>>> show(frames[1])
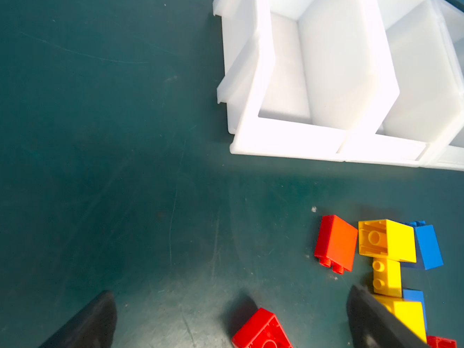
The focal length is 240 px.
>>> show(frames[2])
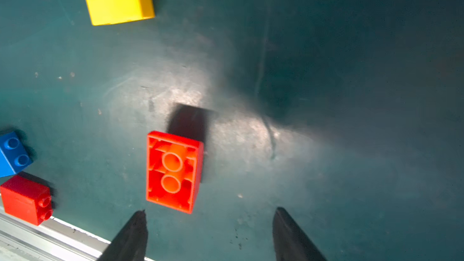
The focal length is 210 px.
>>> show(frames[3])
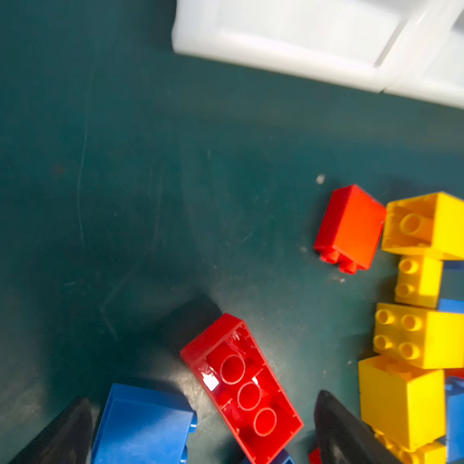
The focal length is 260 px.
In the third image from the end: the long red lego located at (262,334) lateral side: Right.
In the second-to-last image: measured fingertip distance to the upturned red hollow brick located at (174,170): 4.1 cm.
